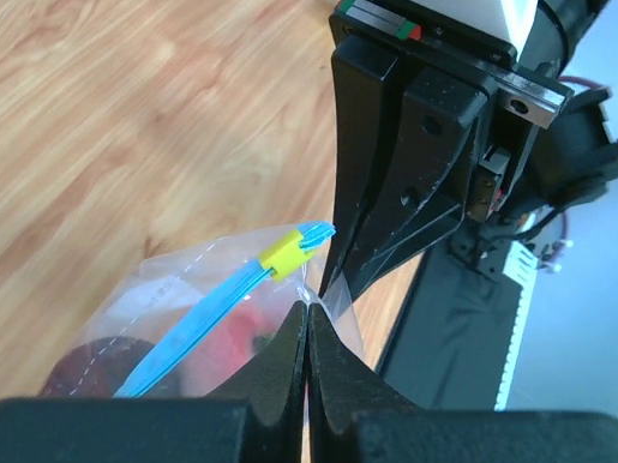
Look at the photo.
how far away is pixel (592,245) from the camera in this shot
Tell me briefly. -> From where the picture was taken, pixel (592,245) is about 0.576m away.
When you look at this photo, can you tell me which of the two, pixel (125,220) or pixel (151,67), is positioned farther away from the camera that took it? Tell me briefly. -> Checking pixel (125,220) against pixel (151,67), the farther from the camera turns out to be pixel (151,67).
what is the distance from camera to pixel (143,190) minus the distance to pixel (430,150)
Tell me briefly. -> From the camera, pixel (143,190) is more distant than pixel (430,150) by 0.200m.
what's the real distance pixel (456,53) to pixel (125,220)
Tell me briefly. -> The segment joining pixel (456,53) and pixel (125,220) has a length of 0.265m.
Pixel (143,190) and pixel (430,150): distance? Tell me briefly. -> distance from pixel (143,190) to pixel (430,150) is roughly 0.257m
